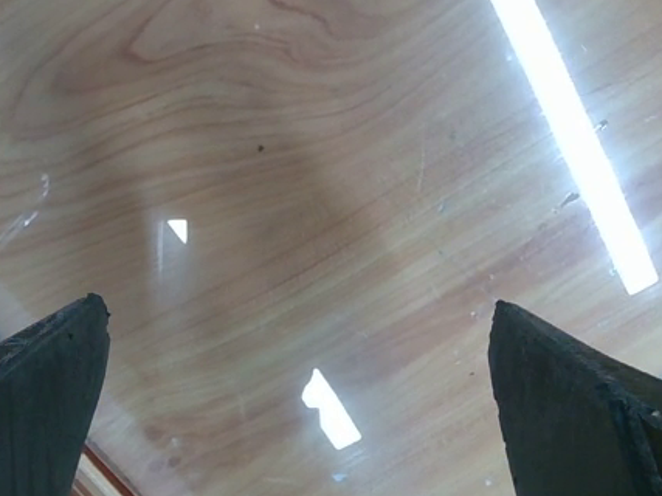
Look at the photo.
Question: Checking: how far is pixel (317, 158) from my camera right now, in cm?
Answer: roughly 18.5 cm

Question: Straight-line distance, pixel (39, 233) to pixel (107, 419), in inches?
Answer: roughly 2.3 in

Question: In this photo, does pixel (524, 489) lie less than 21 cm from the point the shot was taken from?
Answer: yes

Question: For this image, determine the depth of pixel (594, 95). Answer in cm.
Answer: roughly 18.9 cm

